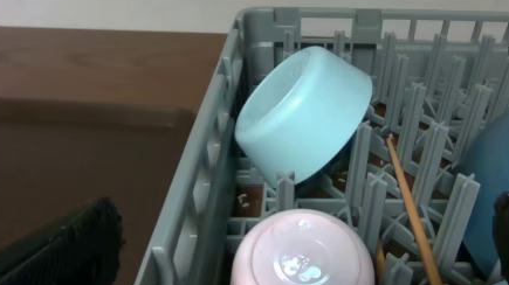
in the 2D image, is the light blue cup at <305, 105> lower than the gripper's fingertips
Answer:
No.
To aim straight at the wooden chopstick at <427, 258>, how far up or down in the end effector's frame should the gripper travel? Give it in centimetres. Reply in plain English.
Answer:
Should be 13.4 centimetres down.
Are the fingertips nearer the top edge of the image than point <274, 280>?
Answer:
Yes.
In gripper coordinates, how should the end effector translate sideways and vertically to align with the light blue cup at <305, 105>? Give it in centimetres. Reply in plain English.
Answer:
The gripper should go 0.4 centimetres to the right and 4.3 centimetres down.
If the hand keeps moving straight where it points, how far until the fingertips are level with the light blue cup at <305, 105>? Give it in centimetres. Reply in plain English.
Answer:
15.1 centimetres forward.
